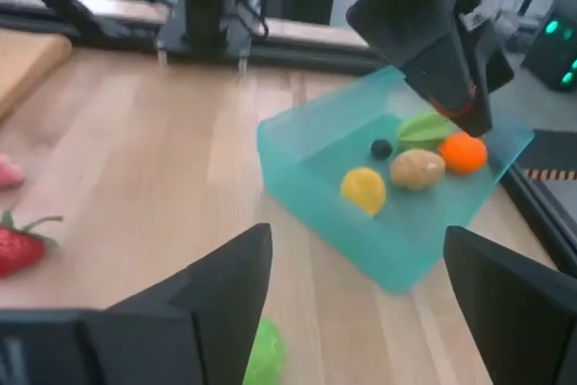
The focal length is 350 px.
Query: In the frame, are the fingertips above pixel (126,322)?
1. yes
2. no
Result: 1. yes
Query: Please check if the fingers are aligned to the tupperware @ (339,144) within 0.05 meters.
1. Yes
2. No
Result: 1. Yes
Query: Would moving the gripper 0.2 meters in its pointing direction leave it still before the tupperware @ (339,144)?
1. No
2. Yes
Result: 2. Yes
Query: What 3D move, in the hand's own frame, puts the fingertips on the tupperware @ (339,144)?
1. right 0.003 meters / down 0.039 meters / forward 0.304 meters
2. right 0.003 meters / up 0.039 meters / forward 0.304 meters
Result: 1. right 0.003 meters / down 0.039 meters / forward 0.304 meters
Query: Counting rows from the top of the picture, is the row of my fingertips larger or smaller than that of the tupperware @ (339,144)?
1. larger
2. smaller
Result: 1. larger
